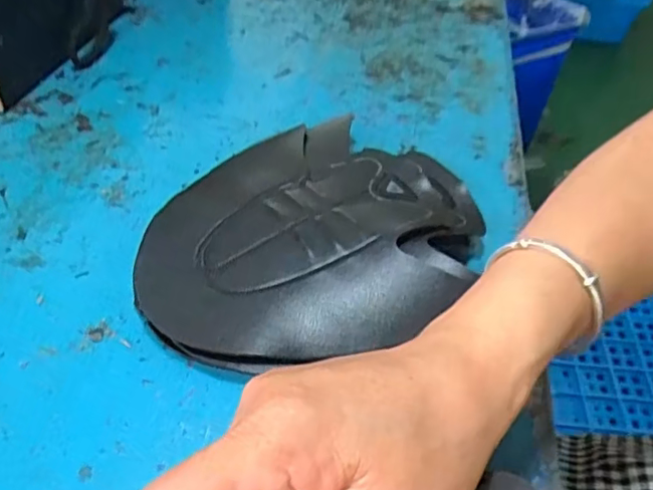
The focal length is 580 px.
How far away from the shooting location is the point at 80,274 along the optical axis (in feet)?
1.107

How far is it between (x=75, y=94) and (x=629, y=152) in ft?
1.368

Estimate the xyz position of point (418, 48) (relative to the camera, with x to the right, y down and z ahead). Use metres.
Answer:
(0.087, -0.186, 0.551)

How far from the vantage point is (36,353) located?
297 mm

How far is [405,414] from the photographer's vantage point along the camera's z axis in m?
0.178

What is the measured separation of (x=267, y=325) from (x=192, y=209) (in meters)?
0.108

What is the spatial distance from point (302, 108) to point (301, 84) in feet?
0.155

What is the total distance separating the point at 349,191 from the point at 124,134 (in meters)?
0.193

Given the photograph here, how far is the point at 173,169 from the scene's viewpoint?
16.08 inches

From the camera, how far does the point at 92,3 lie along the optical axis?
527 mm

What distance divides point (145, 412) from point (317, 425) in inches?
5.45

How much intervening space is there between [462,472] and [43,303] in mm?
247

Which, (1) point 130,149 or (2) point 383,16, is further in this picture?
(2) point 383,16

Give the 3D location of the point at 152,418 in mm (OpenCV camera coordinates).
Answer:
(-82, 82, 274)

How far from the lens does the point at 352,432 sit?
171 mm

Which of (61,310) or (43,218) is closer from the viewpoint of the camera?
(61,310)

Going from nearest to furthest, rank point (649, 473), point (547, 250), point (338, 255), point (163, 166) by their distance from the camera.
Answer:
point (547, 250) < point (338, 255) < point (649, 473) < point (163, 166)

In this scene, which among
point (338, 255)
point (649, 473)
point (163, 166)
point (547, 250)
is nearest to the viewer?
point (547, 250)

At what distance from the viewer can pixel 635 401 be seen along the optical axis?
0.763 m

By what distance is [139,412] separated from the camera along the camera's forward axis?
27.6 cm

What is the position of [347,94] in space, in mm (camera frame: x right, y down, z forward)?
(17, -125, 485)

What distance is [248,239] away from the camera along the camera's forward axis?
328mm

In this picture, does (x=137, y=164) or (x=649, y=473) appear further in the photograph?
(x=137, y=164)
